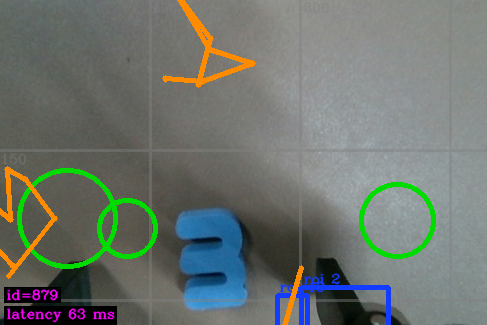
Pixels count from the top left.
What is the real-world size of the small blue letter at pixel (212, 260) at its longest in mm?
38

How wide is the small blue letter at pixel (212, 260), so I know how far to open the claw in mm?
24

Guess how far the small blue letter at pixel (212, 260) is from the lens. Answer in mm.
143

